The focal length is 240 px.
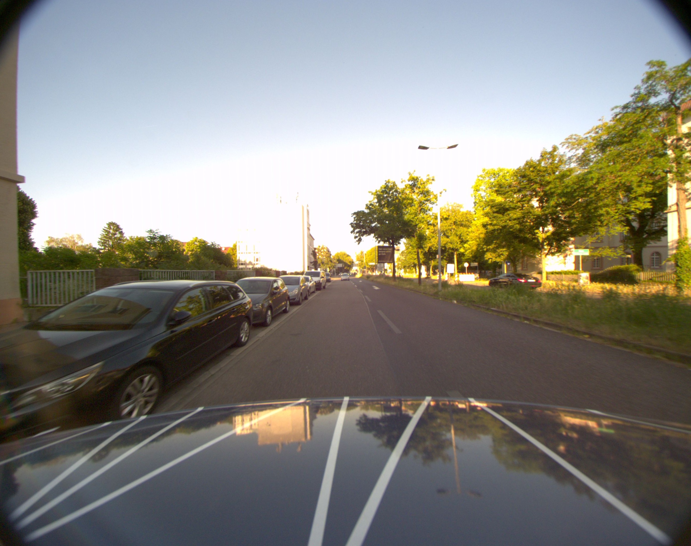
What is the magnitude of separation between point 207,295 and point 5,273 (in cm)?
785

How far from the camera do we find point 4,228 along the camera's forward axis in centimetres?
695

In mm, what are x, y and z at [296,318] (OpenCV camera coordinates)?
(-1891, 1621, 9111)

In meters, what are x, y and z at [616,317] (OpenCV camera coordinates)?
(6.16, 0.94, 5.54)

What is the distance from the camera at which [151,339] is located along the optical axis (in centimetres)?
290

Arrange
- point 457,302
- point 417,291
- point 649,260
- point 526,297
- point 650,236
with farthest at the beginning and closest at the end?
point 649,260 → point 650,236 → point 417,291 → point 457,302 → point 526,297

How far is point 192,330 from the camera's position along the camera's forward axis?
3611mm

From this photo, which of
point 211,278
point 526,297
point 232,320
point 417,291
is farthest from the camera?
point 417,291

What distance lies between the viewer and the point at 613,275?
21.0 m

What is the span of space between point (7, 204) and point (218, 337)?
28.3 ft

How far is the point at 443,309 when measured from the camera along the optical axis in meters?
10.1

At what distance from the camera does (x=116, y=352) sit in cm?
252

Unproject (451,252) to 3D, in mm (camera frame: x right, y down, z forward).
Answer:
(22042, -4912, 51099)

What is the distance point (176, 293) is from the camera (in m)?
3.95

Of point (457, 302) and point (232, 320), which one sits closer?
point (232, 320)

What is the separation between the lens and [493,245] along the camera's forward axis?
27.9m

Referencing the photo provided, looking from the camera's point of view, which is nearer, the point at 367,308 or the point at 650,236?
the point at 367,308

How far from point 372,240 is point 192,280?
20.5 m

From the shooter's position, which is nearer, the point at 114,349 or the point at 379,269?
the point at 114,349

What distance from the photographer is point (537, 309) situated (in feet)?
23.8

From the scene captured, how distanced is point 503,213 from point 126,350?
29777mm

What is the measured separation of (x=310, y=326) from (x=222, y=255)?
28684 mm

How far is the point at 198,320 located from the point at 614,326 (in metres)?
8.50
